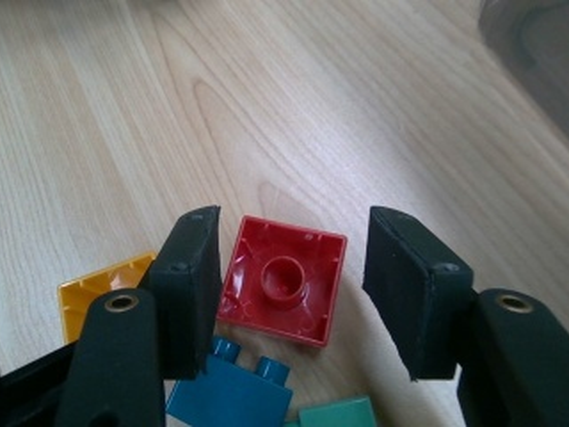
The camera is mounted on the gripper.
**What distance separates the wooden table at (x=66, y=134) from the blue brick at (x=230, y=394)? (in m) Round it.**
0.13 metres

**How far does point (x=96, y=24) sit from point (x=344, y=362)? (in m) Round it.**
0.19 metres

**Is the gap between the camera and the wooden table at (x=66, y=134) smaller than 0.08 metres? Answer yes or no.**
No

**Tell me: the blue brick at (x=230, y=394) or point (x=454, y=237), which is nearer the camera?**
The blue brick at (x=230, y=394)

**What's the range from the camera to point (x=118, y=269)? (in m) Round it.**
0.10 metres

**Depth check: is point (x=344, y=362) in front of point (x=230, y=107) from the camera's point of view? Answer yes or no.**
Yes

